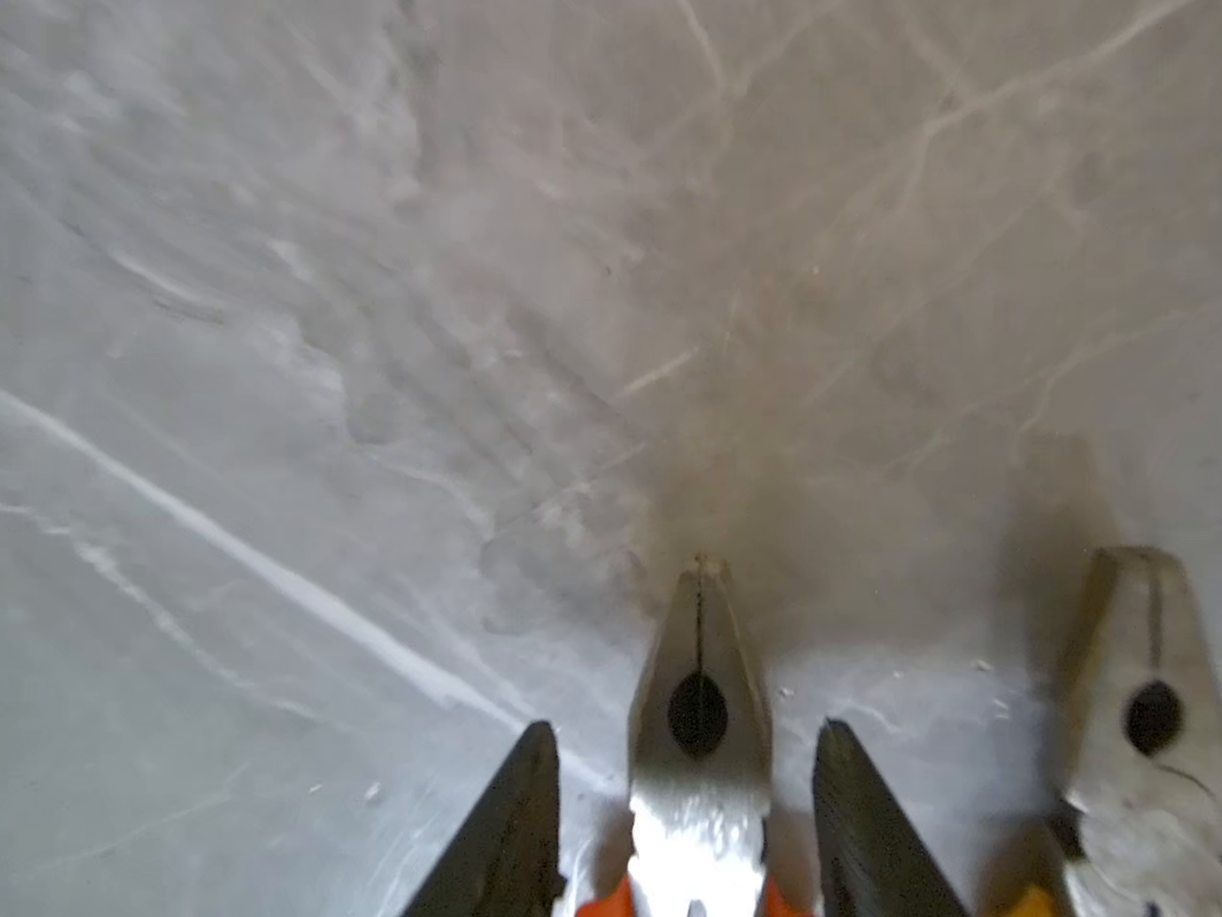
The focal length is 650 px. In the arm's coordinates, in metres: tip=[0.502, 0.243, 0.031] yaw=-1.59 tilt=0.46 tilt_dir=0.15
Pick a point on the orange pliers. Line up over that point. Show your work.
Orange pliers: at (697, 807)
Going straight down, the gripper lands at: (679, 745)
Gap right in the picture ≈ 0.003 m
Gap up in the picture ≈ -0.010 m
Picture right, in the arm's axes = (cos(yaw), sin(yaw)) = (cos(-1.59), sin(-1.59)) = (-0.019, -1.000)
Picture up, in the arm's axes = (-sin(yaw), cos(yaw)) = (1.000, -0.019)
Move = gap right * picture right + gap up * picture up = 0.003 * (-0.019, -1.000) + (-0.010) * (1.000, -0.019) = (-0.010, -0.003) m
Goal = tip + move = (0.502, 0.243) + (-0.010, -0.003) = (0.492, 0.240) m
Length of the move = sqrt((-0.010)^2 + (-0.003)^2) = 0.010 m
Lined up to begin with (within 0.02 m)? 0.010 < 0.02, so yes
